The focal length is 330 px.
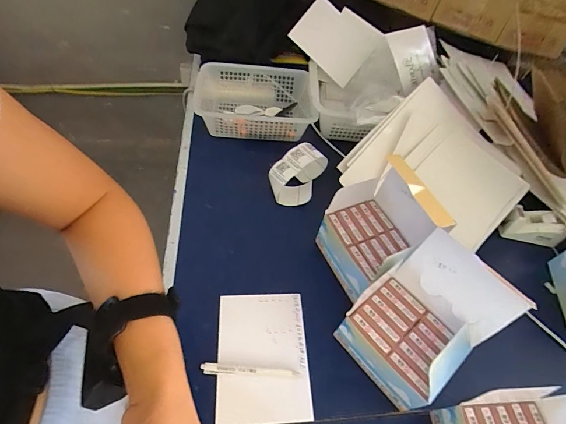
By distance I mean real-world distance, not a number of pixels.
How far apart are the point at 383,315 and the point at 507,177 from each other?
1.437 feet

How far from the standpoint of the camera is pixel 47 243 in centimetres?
33.8

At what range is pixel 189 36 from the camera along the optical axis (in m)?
0.85

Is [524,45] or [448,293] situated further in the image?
[524,45]

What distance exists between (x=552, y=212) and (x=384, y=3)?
0.79m

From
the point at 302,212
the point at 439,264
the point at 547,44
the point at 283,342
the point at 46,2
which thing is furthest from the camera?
the point at 46,2

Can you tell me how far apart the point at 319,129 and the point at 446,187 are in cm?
30.8

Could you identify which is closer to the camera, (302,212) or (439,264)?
(439,264)

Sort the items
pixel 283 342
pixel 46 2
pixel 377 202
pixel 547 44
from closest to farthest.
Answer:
pixel 283 342 → pixel 377 202 → pixel 547 44 → pixel 46 2

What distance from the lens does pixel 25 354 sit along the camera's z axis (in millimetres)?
285

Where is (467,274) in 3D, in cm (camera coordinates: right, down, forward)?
(23.8, 8.0, 41.9)

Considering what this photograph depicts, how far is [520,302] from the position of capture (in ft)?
1.27

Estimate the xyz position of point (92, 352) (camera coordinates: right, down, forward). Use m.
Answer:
(-0.155, 0.114, 0.265)

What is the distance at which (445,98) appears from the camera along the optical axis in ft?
2.30

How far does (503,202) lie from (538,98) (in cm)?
39.3

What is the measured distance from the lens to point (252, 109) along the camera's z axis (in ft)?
2.65

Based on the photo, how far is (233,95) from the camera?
81.9cm

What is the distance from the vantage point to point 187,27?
2.821 feet

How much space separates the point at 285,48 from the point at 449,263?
0.71 meters

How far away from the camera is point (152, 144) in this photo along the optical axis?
5.331ft

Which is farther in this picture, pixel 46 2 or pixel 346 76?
pixel 46 2

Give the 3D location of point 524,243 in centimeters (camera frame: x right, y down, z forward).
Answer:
(49.6, 6.5, 67.1)

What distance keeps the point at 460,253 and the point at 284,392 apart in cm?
30.3
